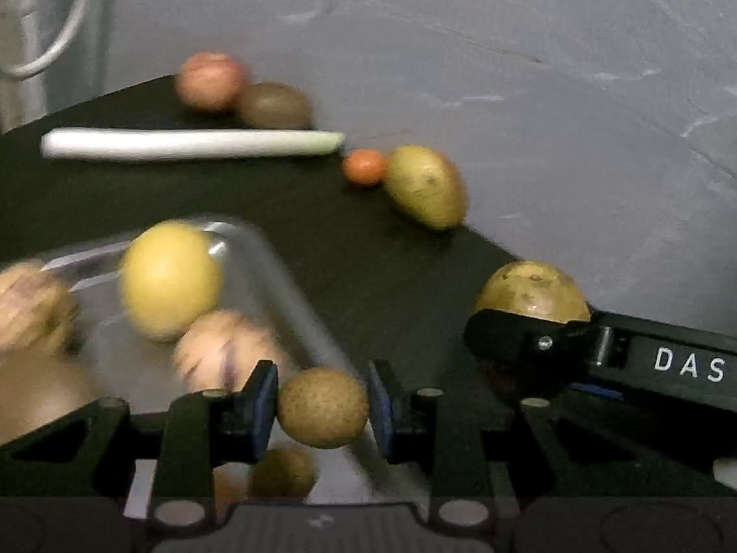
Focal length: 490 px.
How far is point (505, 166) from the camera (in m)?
0.333
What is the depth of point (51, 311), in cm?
20.8
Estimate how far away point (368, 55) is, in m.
0.360
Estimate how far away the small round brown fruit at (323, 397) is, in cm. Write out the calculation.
Physical size ≈ 2.5 cm
Endpoints: (323, 366), (323, 449)
Apparent size = 449 - 366 = 83 px
Depth = focal length × physical size / apparent size = 490 × 2.5 / 83 = 14.8 cm
